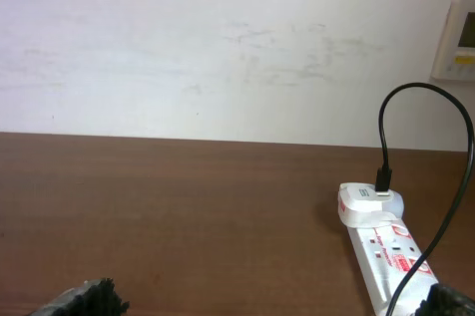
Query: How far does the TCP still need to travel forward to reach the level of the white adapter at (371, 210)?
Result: 0.235 metres in the pointing direction.
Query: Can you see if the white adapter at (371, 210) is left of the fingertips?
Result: no
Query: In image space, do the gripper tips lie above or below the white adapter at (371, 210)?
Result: The gripper tips appear below the white adapter at (371, 210) in the camera image.
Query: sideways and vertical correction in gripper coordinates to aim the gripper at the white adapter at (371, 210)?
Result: It's 0.106 metres to the right and 0.108 metres down.
